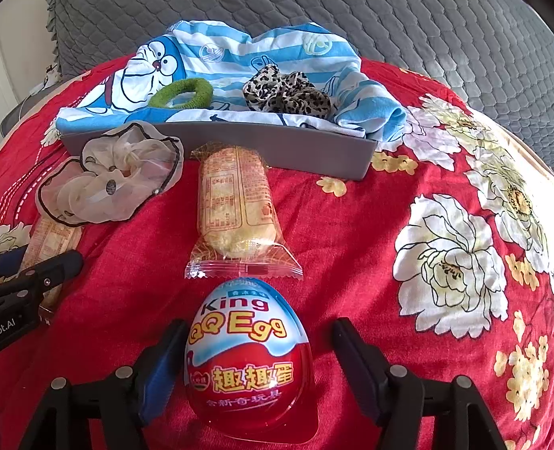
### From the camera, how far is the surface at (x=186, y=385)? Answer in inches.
Estimated at 2.8 in.

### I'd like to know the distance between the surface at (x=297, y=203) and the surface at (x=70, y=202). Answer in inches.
The distance is about 5.8 in.

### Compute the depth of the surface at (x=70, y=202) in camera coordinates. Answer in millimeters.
The camera is 110 mm from the surface at (x=70, y=202).

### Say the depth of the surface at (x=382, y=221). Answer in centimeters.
14.7 cm, roughly.

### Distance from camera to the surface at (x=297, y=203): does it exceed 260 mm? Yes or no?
no

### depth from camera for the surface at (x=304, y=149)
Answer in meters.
I'd say 0.167 m.

